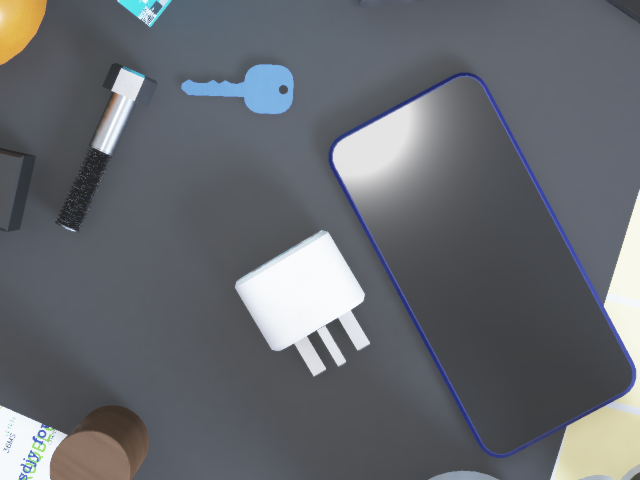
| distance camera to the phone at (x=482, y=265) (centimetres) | 87.6 |
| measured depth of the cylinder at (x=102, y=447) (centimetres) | 80.1 |
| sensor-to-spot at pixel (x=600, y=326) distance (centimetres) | 87.7 |
